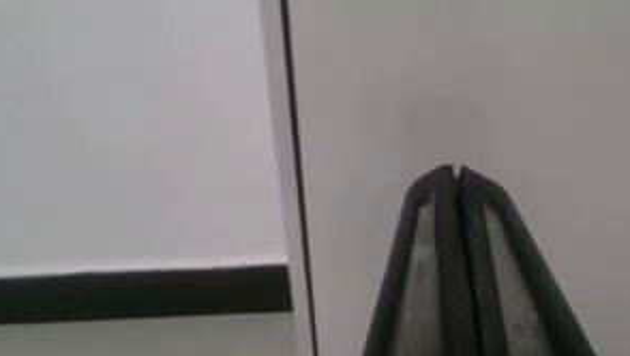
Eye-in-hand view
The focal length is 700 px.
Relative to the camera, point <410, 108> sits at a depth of 32.7 cm.
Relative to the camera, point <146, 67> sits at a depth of 61.4 cm.
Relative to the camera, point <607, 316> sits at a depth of 41.9 cm.
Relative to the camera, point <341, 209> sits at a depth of 36.2 cm.
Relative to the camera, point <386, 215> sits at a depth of 36.4 cm.
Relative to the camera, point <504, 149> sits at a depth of 34.2 cm.
